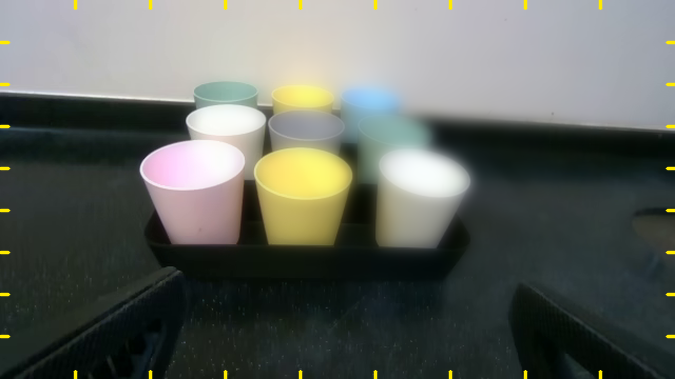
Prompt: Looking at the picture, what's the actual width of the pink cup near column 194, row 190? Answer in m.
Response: 0.064 metres

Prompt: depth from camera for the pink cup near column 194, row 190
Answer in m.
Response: 0.228 metres

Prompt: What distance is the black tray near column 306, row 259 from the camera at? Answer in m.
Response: 0.265 metres

